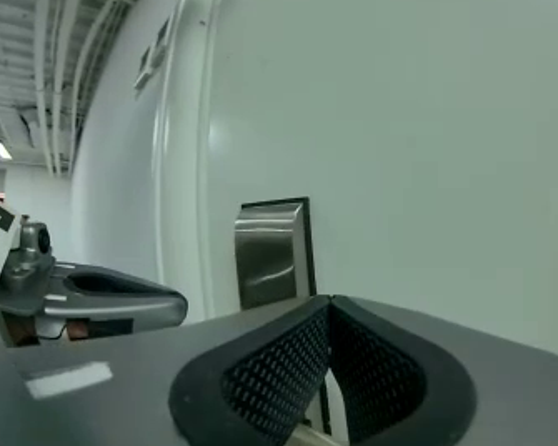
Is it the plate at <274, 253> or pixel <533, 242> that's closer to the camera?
pixel <533, 242>
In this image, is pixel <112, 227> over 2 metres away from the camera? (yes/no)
No.
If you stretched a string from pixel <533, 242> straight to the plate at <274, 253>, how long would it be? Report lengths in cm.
14.7 centimetres
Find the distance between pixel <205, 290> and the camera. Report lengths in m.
It's 0.269 metres away.
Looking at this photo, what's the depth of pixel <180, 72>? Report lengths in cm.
I'd say 28.6 centimetres.
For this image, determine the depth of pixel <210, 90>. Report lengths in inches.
Looks like 9.9 inches.
